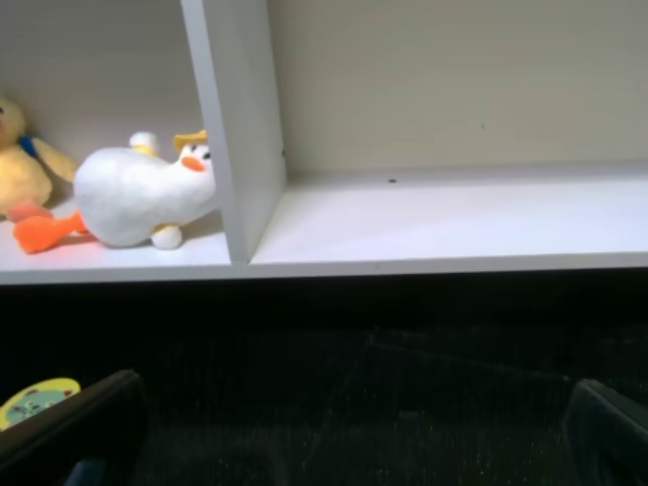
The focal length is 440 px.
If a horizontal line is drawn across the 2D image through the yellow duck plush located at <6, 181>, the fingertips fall below it.
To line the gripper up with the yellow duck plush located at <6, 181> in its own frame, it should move 12 inches to the left and 2 inches down.
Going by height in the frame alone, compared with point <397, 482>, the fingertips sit higher.
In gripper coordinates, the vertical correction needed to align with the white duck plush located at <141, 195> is 2 inches down.
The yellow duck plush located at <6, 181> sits 17 inches from the gripper's fingertips.
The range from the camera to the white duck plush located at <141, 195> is 13 inches.
